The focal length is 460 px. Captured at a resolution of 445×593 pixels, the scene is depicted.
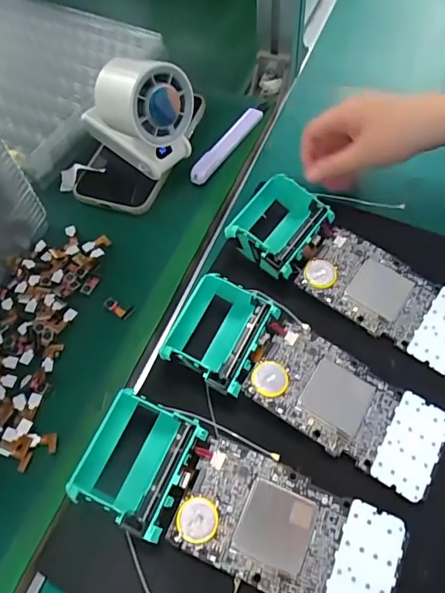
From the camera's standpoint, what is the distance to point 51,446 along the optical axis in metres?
0.300

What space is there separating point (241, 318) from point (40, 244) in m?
0.185

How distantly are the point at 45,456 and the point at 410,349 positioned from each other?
0.265 m

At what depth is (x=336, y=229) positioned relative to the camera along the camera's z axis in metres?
0.373

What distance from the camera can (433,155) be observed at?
36.4cm

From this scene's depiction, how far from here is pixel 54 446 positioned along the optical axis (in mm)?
301

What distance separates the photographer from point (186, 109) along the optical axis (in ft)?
1.217

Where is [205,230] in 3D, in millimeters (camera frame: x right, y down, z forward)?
(-15, -57, 393)

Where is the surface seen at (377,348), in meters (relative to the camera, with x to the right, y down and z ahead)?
(0.114, 0.038, 0.335)

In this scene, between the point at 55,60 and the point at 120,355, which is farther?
the point at 55,60

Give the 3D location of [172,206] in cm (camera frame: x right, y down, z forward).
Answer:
(-4.4, -8.0, 40.5)

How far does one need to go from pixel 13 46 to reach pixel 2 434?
0.430 m

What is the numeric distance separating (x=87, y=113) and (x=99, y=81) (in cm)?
5.4

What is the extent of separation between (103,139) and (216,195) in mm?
121

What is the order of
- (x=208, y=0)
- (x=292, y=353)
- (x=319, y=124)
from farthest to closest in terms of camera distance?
1. (x=208, y=0)
2. (x=319, y=124)
3. (x=292, y=353)

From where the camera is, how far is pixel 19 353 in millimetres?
337

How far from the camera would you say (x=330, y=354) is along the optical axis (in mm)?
325

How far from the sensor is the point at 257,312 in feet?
1.064

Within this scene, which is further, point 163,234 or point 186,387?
point 163,234

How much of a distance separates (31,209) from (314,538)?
327 mm

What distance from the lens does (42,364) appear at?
1.079ft

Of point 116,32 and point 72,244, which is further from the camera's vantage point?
point 116,32

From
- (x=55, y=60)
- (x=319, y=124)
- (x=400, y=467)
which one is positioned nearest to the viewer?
(x=400, y=467)
